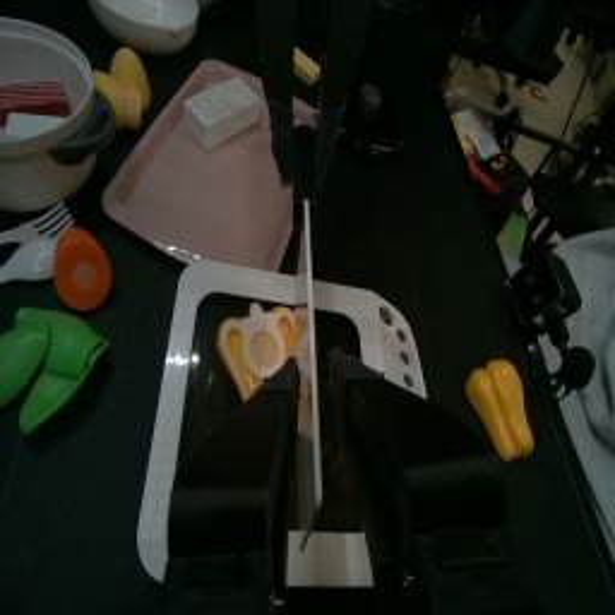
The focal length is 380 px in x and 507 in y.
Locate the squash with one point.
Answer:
[251,349]

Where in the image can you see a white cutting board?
(171, 414)

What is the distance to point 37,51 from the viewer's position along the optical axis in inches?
10.35

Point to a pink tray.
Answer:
(217, 205)
